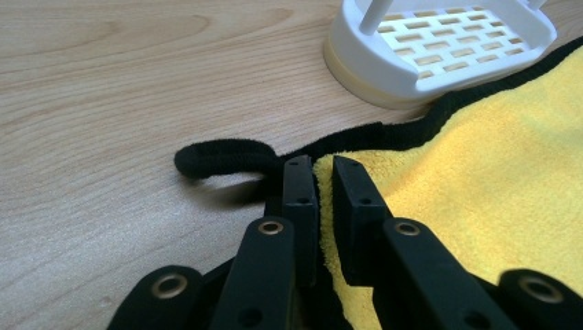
### Do you see a black hem anywhere? Return a boolean.
True

### Which has the larger depth value, the spot at pixel [495, 85] or the spot at pixel [112, 191]?
The spot at pixel [495, 85]

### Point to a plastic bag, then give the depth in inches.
I don't see the plastic bag anywhere in the frame.

